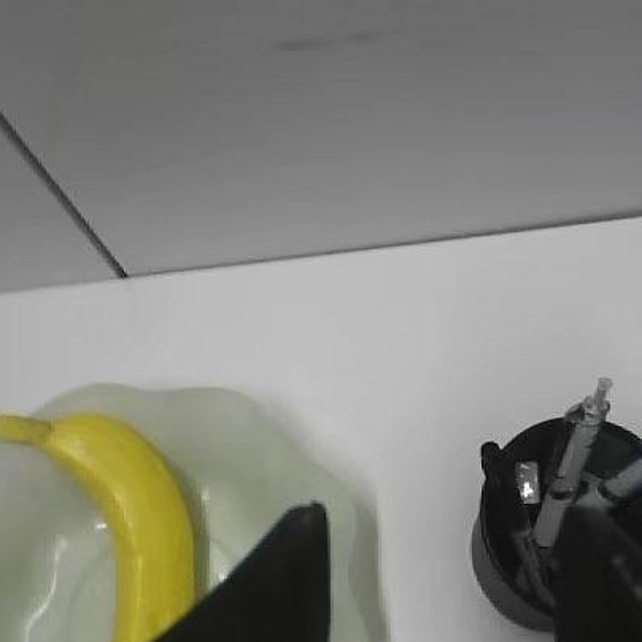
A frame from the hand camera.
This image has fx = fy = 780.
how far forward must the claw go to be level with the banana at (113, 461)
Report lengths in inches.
9.5 inches.
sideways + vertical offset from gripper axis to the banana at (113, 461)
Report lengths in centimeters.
15.8 centimeters left, 11.4 centimeters down.
